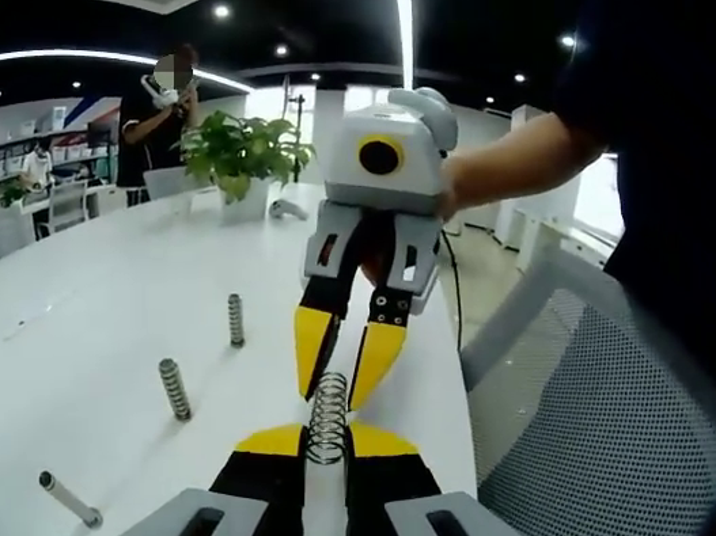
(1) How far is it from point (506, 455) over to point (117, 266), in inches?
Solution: 25.6 in
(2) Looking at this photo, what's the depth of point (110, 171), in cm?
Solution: 252.9 cm
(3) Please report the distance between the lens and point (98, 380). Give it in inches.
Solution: 6.8 in
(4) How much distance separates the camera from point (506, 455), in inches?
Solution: 7.3 in
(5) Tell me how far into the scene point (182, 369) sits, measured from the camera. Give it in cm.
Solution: 22.2 cm
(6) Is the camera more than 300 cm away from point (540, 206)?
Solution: Yes
